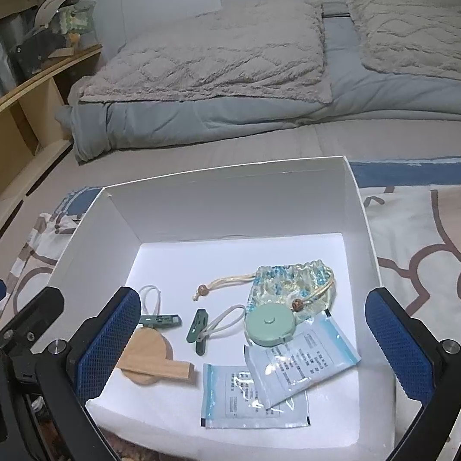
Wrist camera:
gripper aperture needed for the round green tape measure?
53 mm
Now find how far the round wooden disc near x=147, y=351 is from the green clips near x=197, y=329.
63 mm
Checking: how far is the beaded drawstring pouch near x=292, y=283 from the wooden stick near x=161, y=370?
167 mm
Looking at this photo, is the wooden stick or the beaded drawstring pouch farther from where the picture was taken?
the beaded drawstring pouch
